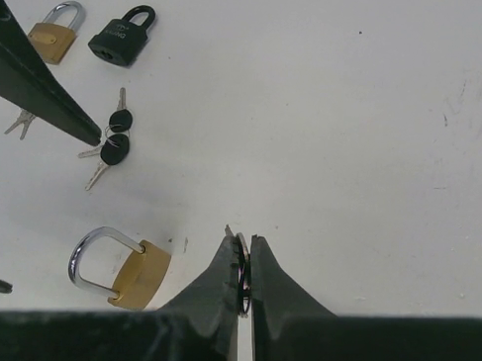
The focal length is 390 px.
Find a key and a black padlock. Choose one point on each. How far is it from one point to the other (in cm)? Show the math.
Key: at (115, 150), depth ≈ 40.4 cm
Black padlock: at (122, 40), depth ≈ 44.8 cm
Offset across the image ≈ 13.6 cm
Depth offset = 44.8 − 40.4 = 4.4 cm
Total distance = √(offset across the image² + depth offset²) = √(13.6² + 4.4²) = 14.3 cm
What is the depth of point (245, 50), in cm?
43.5
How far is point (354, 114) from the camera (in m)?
0.373
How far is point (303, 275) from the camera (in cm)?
32.4
